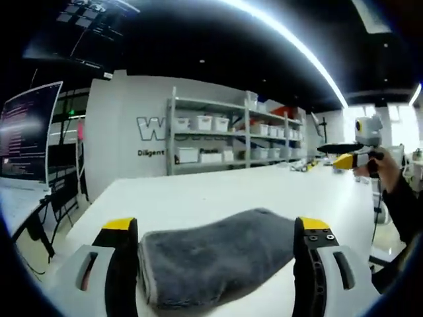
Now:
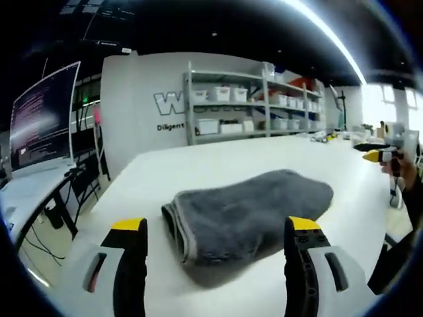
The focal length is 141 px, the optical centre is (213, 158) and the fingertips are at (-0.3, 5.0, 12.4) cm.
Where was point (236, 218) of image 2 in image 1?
[203, 263]
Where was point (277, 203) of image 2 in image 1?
[247, 248]
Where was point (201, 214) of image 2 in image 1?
[167, 258]
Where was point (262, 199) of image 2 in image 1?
[232, 243]
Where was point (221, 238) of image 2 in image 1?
[184, 284]
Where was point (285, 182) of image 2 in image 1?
[259, 224]
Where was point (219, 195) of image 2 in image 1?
[189, 236]
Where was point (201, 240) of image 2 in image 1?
[162, 286]
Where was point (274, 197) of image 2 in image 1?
[246, 241]
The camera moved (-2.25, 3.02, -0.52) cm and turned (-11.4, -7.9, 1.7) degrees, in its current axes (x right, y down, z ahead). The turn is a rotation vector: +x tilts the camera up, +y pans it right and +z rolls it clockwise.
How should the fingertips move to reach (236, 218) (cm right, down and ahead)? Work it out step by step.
Match in image 1: (203, 263)
Lens distortion: too large to triangulate
Depth ≈ 19.8 cm
Right of the camera ≈ 3.4 cm
Down from the camera ≈ 9.2 cm
Offset = (right, down, depth) - fingertips = (3.4, 9.2, 19.8) - (-0.3, 5.0, 12.4) = (3.7, 4.2, 7.4) cm
Between the fingers? no
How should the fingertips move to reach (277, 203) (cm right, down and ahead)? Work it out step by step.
Match in image 1: (247, 248)
Lens distortion: too large to triangulate
Depth ≈ 22.5 cm
Right of the camera ≈ 11.4 cm
Down from the camera ≈ 8.2 cm
Offset = (right, down, depth) - fingertips = (11.4, 8.2, 22.5) - (-0.3, 5.0, 12.4) = (11.7, 3.2, 10.1) cm
Between the fingers? no
